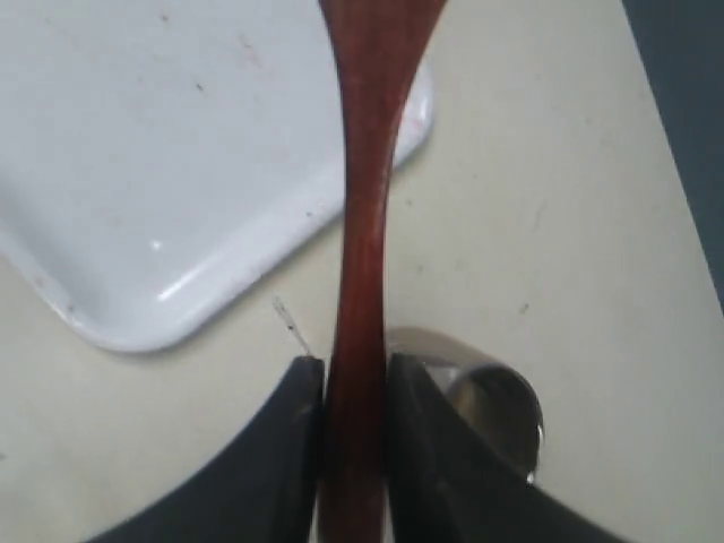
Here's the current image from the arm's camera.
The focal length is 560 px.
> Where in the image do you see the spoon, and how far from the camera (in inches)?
360,226, 4 in
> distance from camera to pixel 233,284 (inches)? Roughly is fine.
9 in
